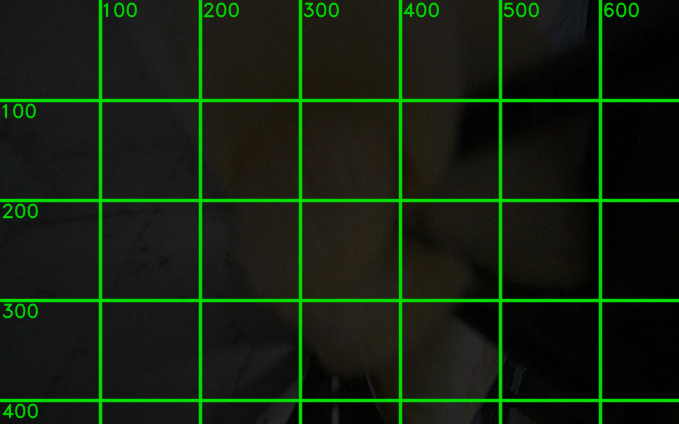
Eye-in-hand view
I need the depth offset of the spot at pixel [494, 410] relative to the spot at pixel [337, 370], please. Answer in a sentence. Depth-wise, the spot at pixel [494, 410] exceeds the spot at pixel [337, 370] by 23.7 cm.
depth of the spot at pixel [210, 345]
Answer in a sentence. The distance between the camera and the spot at pixel [210, 345] comes out to 6.5 cm.
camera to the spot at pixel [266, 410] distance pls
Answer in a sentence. The picture puts the spot at pixel [266, 410] at a depth of 8.0 cm.
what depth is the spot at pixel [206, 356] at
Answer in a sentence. From the viewpoint of this photo, the spot at pixel [206, 356] is 6.4 cm away.
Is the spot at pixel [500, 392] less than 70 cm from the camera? Yes.
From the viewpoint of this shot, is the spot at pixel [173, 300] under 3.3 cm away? No.
